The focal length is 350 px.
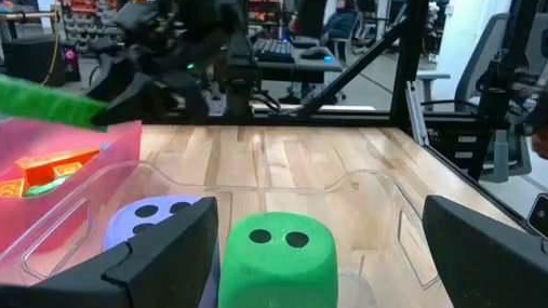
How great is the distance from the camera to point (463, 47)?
3673 millimetres

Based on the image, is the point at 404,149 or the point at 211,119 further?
the point at 211,119

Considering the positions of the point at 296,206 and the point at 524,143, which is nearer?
the point at 296,206

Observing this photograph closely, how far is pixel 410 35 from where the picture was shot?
72.8cm

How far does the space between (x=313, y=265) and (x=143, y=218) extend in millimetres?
141

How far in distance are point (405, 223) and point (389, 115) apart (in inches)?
16.81

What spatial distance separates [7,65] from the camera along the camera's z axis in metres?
3.841

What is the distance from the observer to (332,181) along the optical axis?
0.542m

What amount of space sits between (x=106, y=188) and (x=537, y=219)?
53.9 centimetres

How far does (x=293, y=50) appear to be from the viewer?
1313mm

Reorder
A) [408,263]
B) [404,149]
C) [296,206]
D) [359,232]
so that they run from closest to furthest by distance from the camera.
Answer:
[408,263] < [359,232] < [296,206] < [404,149]

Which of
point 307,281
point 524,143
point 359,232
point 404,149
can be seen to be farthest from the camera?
point 524,143

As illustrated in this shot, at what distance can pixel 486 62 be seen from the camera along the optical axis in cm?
175.7

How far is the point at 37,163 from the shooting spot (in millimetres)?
479

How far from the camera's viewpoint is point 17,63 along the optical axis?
381.0cm

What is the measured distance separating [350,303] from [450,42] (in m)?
4.175

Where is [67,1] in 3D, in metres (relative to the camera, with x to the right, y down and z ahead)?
(-2.511, -1.860, 4.353)

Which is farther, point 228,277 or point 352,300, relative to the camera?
point 352,300

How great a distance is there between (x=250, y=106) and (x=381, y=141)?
0.947 feet

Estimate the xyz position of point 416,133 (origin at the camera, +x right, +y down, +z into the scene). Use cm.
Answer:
(30.3, -4.3, 72.5)

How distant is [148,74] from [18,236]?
20.5 centimetres

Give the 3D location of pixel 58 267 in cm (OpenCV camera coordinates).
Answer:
(-20.8, 11.0, 35.0)

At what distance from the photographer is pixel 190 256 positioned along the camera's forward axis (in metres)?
0.085
